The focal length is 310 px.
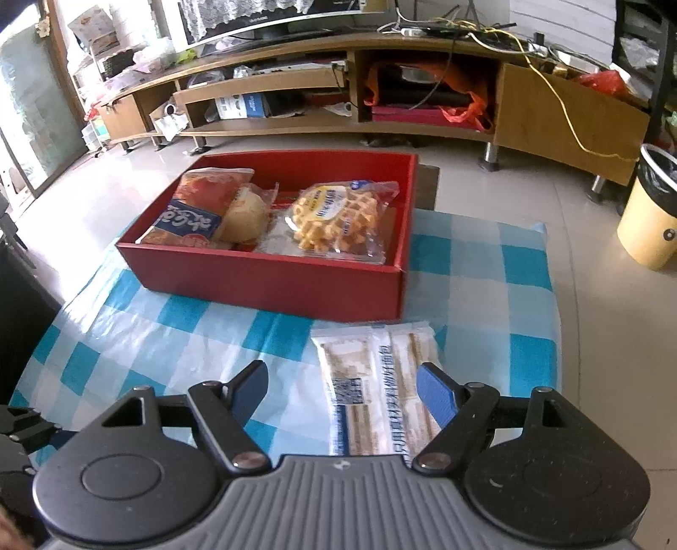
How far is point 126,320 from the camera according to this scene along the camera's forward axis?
28.6 cm

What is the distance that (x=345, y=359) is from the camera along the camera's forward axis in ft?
0.723

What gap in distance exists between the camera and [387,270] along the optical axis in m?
0.203

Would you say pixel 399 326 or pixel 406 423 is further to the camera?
pixel 399 326

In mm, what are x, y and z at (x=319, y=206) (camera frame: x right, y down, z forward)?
(-19, -78, 272)

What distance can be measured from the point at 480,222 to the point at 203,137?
120.2cm

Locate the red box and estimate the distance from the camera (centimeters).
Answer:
(270, 283), 24.3 centimeters

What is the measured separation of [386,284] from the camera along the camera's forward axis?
21.2cm

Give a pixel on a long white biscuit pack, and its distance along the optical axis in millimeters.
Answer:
(376, 393), 204 millimeters

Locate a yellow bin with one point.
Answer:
(648, 219)

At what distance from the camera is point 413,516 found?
0.135ft

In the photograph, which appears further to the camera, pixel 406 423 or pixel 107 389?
pixel 107 389

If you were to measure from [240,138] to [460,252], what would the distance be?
45.84 inches

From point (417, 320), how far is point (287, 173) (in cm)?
23.7

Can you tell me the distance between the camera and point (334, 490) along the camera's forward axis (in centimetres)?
4.8

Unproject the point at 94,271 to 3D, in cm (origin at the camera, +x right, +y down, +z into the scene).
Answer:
(-34.6, -3.3, 34.4)

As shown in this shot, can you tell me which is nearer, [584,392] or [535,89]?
[584,392]

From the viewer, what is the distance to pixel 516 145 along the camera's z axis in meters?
0.669

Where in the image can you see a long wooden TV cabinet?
(339, 93)

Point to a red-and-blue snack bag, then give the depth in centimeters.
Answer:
[199, 212], 27.4 centimeters

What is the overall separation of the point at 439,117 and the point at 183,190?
2.397 feet

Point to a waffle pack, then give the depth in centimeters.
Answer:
(339,215), 25.9 centimeters

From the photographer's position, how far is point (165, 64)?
1.014 m
